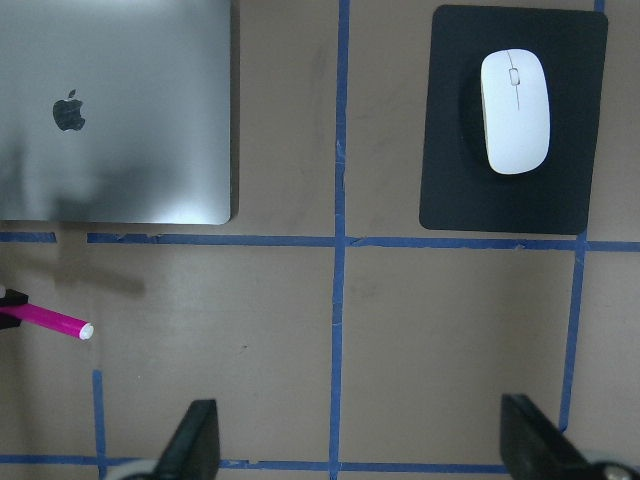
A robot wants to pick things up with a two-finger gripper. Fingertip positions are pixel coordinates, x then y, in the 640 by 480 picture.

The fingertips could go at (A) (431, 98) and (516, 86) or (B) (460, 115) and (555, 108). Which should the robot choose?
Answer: B

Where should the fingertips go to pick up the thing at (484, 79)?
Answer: [[465, 118], [550, 109]]

